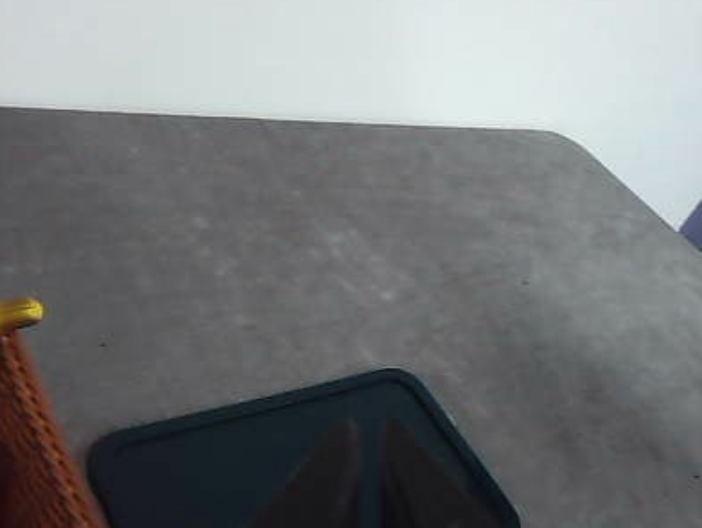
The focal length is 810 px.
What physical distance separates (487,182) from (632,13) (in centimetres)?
30.8

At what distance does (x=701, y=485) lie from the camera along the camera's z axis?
0.681m

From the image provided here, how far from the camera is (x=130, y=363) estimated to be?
0.544m

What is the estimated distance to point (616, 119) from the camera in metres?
1.184

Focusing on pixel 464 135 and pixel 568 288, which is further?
pixel 464 135

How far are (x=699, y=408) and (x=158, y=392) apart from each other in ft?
1.674

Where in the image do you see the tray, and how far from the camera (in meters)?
(198,482), 0.491 meters

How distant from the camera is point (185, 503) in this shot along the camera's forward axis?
1.565 ft

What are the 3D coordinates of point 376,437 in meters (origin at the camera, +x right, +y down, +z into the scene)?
(0.018, 0.122, 0.575)

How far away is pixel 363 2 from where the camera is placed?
0.817 metres

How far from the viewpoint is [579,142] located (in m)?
1.181

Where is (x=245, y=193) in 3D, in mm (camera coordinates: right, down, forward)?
(-97, -65, 747)

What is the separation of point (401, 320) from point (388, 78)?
1.101 ft

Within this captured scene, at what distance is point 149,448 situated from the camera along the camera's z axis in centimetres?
49.5

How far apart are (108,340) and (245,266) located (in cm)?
14.6

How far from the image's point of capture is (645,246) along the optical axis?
3.244 feet

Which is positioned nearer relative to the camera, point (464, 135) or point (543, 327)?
point (543, 327)

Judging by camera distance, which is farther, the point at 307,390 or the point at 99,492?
the point at 307,390
